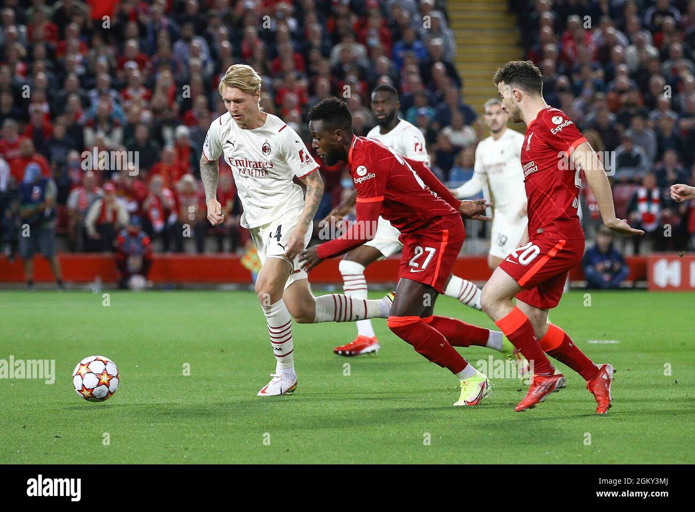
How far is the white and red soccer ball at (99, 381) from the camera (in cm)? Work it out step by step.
Edges: (72, 378), (119, 378)
Real size ≈ 30.9 cm
Apparent size = 119 − 72 = 47 px
Focal length ≈ 960 px
Depth = focal length × real size / apparent size = 960 × 30.9 / 47 = 631.1 cm
